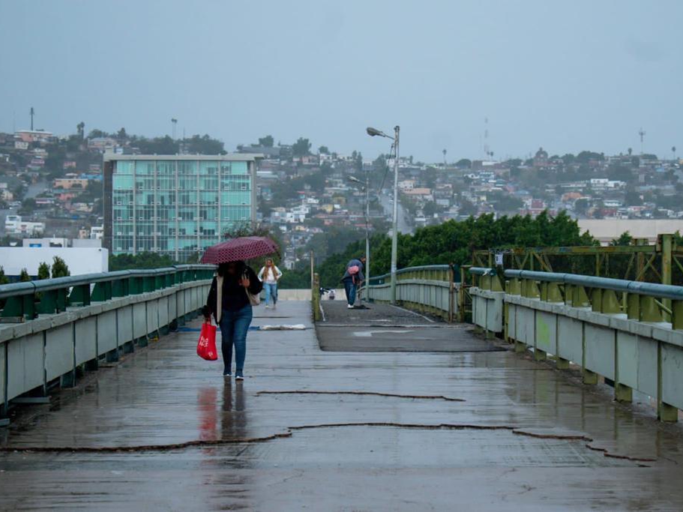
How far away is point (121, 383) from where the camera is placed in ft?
43.4

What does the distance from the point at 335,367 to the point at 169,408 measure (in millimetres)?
4038

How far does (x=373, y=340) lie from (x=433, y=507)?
40.6 feet

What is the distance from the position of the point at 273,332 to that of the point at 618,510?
15.1m

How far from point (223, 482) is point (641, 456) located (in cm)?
304

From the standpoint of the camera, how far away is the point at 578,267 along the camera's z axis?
26.1 m

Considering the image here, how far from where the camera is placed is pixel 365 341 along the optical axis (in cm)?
1930

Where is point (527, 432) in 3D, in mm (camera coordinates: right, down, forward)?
(1474, 1403, 9719)

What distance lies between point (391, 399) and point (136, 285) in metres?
6.47

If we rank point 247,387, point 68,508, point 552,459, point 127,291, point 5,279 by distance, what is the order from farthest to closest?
point 5,279, point 127,291, point 247,387, point 552,459, point 68,508

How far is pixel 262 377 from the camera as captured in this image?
553 inches

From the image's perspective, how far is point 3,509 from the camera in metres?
6.96

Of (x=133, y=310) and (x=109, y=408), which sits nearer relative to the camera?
(x=109, y=408)

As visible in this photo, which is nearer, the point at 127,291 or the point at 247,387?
the point at 247,387

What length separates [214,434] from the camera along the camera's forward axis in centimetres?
965

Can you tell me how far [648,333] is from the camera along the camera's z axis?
1016cm

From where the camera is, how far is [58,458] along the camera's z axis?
8.63m

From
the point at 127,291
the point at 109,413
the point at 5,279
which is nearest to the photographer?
the point at 109,413

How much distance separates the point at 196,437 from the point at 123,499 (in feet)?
7.33

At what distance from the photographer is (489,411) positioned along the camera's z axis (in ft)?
36.3

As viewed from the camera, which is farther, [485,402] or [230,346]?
[230,346]

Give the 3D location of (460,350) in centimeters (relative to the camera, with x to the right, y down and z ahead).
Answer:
(170, 135, 1747)

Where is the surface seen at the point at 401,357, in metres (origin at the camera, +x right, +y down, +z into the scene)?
(0.81, 1.37, 16.51)
